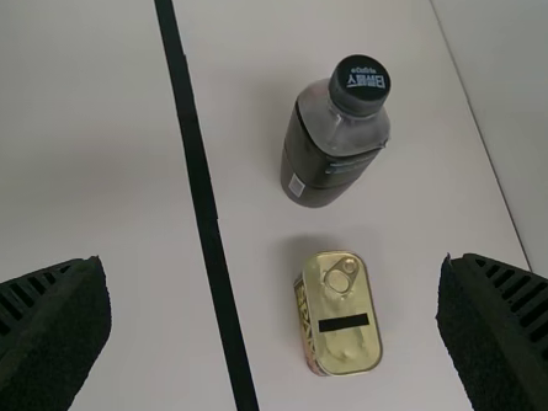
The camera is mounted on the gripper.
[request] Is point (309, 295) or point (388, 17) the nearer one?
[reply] Point (309, 295)
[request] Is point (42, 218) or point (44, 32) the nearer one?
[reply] Point (42, 218)
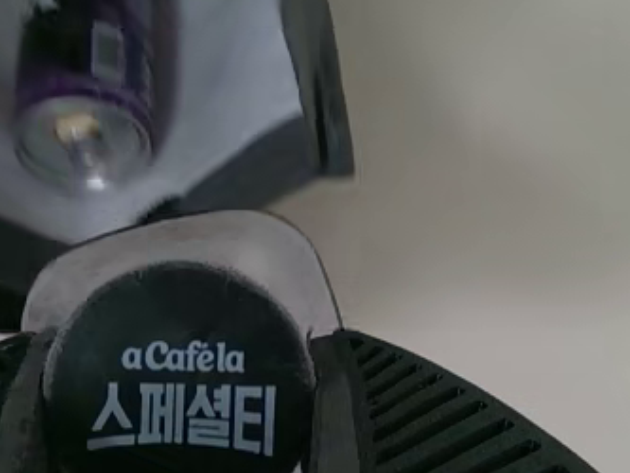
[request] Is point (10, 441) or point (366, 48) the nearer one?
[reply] Point (10, 441)
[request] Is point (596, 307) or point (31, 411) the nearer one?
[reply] Point (31, 411)
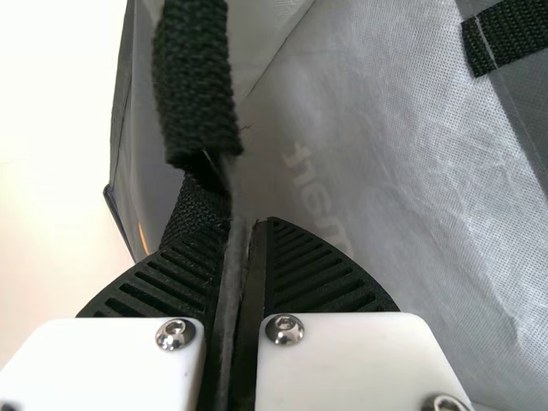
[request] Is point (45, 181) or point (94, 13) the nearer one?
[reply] Point (45, 181)
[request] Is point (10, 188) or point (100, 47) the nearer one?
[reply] Point (10, 188)
